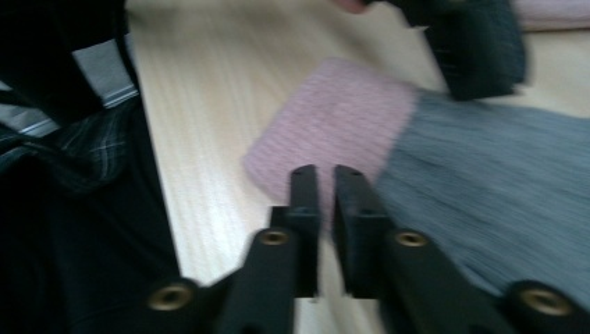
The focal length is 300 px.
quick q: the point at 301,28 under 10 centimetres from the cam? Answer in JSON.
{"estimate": false}
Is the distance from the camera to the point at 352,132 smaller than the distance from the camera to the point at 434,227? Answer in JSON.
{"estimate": false}
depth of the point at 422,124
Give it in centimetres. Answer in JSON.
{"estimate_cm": 14}
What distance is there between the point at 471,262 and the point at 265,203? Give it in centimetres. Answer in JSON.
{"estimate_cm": 9}
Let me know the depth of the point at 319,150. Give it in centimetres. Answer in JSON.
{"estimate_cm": 13}
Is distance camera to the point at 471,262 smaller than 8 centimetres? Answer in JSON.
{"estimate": false}
